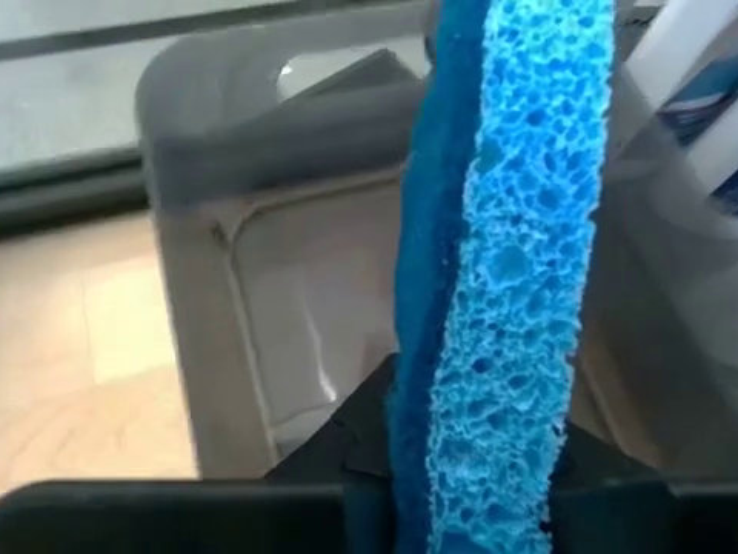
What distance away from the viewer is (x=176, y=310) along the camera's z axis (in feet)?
0.626

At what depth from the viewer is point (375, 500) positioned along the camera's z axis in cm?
4.8

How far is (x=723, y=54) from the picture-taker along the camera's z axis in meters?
0.168

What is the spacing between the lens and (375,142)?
0.207 meters

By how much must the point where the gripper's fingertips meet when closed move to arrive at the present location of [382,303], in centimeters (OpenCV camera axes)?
(-0.7, -0.9, 9.2)

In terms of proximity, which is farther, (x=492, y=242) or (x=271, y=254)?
(x=271, y=254)

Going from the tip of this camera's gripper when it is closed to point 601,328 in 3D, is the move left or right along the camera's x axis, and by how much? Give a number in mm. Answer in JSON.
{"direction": "right", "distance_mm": 82}

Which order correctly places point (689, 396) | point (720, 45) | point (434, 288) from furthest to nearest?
1. point (689, 396)
2. point (720, 45)
3. point (434, 288)

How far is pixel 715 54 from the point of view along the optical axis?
0.550ft

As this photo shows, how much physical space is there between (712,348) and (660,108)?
9.6 centimetres

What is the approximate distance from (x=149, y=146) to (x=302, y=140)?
0.073 metres

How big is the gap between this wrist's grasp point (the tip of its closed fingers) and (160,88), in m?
0.102

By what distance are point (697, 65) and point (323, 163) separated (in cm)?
14.2

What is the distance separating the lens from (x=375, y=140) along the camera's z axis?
20.6 centimetres

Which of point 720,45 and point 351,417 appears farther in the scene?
point 720,45

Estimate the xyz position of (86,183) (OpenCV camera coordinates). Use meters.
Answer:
(-0.109, -0.036, 0.195)

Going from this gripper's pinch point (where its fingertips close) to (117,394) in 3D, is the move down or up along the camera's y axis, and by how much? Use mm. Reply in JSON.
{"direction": "down", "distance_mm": 22}

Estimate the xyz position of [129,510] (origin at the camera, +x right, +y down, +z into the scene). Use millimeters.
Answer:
(-17, 17, 35)

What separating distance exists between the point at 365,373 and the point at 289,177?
8.7 cm

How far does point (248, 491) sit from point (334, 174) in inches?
7.55

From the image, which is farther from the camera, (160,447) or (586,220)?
(160,447)

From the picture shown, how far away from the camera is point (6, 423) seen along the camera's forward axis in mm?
174

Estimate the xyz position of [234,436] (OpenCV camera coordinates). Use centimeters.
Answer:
(-4.7, 5.6, 17.4)

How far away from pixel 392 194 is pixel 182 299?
0.099 metres

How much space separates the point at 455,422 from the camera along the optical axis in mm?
53

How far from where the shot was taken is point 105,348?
18.7cm

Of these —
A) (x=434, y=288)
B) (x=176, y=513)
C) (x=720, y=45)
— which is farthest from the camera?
(x=720, y=45)
